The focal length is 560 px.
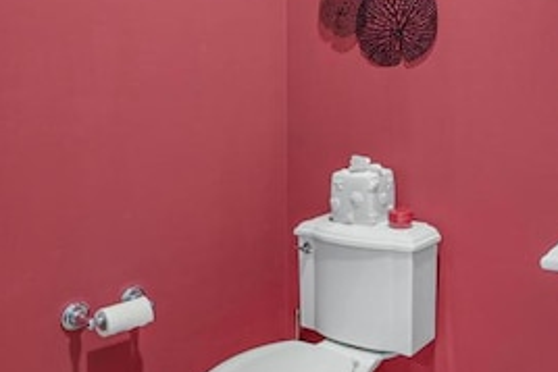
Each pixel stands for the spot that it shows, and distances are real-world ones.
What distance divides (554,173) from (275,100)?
36.4 inches

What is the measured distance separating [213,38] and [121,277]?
2.28 feet

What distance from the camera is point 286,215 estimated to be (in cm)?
195

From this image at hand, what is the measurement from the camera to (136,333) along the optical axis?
1636mm

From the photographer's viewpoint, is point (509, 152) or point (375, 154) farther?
point (375, 154)

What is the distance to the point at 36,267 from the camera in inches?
57.1

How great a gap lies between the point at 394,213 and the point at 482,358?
469 millimetres

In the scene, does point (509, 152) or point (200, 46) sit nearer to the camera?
point (509, 152)

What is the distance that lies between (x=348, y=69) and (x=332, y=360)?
827mm

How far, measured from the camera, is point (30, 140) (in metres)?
1.40

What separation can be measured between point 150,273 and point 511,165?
3.29 feet

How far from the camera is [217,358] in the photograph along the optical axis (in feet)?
5.97

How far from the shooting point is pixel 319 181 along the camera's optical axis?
183 centimetres

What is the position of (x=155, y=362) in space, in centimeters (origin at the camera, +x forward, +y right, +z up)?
(168, -31, -46)

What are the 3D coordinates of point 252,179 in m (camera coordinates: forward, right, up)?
(1.84, -0.06, 0.03)

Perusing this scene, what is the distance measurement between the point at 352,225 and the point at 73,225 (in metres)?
0.70

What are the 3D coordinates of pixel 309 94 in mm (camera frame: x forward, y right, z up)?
(1816, 110, 305)

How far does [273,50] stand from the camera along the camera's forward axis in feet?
5.97

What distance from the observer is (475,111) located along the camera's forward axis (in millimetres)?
1423

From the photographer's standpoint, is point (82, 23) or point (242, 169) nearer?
point (82, 23)

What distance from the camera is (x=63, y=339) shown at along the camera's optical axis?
4.98ft
